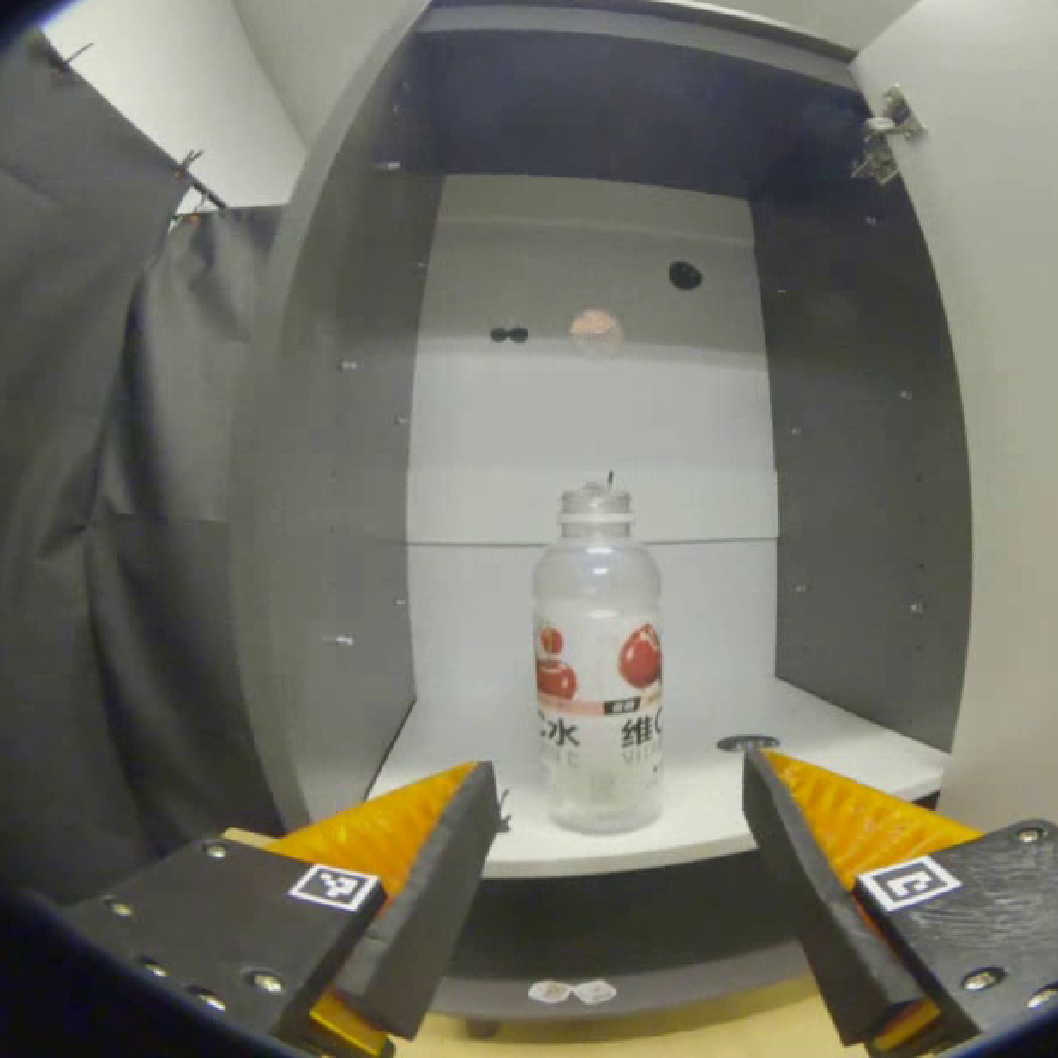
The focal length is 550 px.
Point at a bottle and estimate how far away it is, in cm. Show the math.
Pixel: (599, 645)
Opposite edges: (535, 657), (661, 657)
Size in the image = 661 - 535 = 126 px
Actual size ≈ 6.0 cm
Distance from the camera = focal length * actual size / size in the image = 550 * 6.0 / 126 = 26.2 cm
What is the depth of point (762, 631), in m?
0.510
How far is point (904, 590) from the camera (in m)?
0.333
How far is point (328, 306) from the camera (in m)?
0.243
